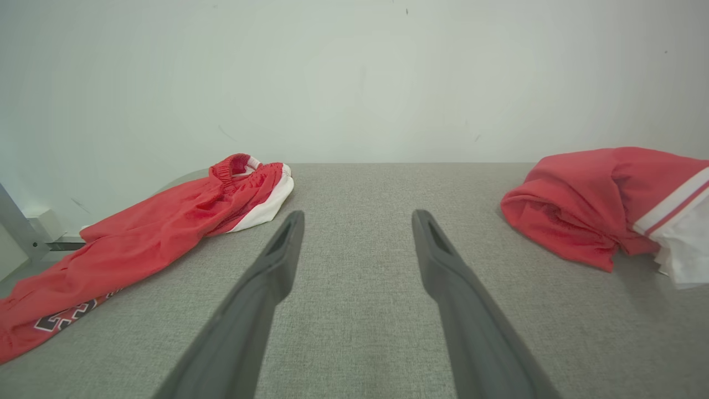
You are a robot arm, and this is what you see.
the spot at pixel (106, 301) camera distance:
23.0 cm.
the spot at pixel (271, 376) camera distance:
18.1 cm.
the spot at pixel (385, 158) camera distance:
65.0 cm.
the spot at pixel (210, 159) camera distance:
64.4 cm.
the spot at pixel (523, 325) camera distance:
20.4 cm.
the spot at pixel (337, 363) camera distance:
18.7 cm.
